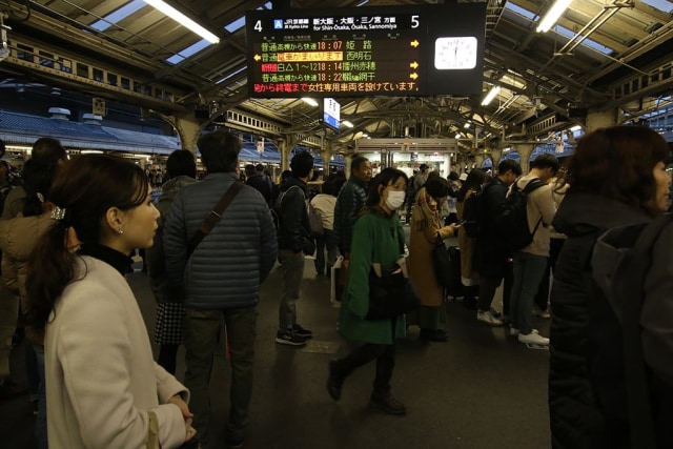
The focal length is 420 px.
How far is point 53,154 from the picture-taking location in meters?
2.23

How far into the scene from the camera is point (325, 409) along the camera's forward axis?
2797mm

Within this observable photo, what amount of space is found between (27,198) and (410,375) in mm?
2825

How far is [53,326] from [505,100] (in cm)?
1486

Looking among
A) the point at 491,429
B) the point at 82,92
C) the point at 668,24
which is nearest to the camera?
the point at 491,429

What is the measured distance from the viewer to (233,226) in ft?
7.19

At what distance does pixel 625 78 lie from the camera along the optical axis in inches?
298

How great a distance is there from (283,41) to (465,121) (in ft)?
41.0

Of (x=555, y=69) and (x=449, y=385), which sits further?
(x=555, y=69)

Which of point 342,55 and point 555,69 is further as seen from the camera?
point 555,69

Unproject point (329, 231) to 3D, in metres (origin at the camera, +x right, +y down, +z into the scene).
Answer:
(-0.10, 0.11, 6.04)

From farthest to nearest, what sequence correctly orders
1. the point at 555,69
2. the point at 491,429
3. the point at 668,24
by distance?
the point at 555,69
the point at 668,24
the point at 491,429

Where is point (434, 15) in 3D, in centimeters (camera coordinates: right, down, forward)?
(125, -266, 531)

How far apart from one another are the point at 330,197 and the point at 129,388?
4.98m

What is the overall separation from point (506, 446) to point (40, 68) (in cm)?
653

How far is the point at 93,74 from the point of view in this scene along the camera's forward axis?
651 centimetres

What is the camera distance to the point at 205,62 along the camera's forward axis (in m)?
8.41

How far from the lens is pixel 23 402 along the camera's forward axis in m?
2.83

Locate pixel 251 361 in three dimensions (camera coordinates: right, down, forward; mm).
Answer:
(-483, 781, 2385)

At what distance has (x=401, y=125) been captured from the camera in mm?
20938

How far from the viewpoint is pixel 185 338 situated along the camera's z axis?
7.41 ft

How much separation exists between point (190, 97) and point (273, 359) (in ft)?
23.1

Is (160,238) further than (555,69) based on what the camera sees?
No
